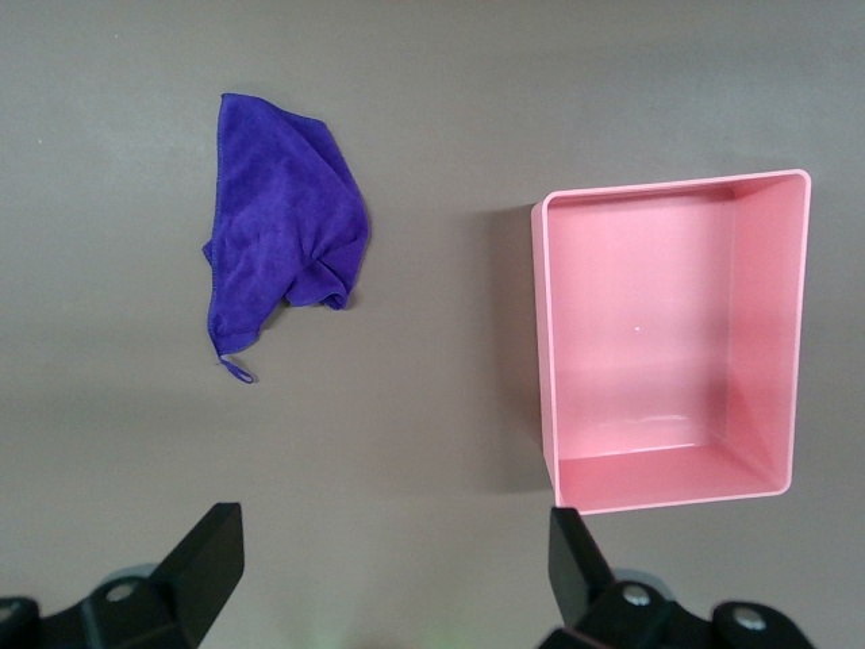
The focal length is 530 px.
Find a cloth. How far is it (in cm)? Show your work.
Pixel: (289, 222)
Edge pixels: (213, 234), (362, 252)
Apparent size = sqrt((362 - 213)**2 + (252 - 234)**2) = 150 px
True size ~ 15.9 cm
Depth = focal length * true size / apparent size = 530 * 15.9 / 150 = 56.2 cm
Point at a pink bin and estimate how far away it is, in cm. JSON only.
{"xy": [668, 283], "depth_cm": 57.6}
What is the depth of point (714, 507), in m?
0.64
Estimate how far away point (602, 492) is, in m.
0.55
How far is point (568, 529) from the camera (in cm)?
13.2
